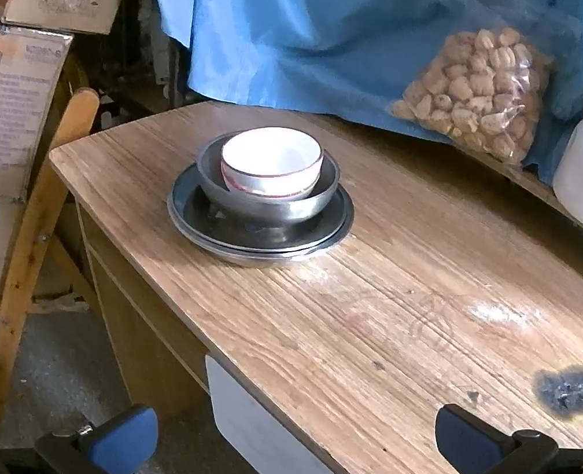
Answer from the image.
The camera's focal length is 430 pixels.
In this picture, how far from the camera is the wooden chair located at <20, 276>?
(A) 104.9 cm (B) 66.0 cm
B
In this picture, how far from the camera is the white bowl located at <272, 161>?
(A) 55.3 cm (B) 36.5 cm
B
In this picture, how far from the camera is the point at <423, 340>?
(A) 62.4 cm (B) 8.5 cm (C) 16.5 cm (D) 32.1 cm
D
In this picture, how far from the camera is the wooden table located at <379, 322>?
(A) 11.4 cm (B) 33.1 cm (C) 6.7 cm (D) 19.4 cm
B
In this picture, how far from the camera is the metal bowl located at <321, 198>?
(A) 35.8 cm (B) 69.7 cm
A
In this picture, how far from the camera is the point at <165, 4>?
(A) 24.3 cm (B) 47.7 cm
B
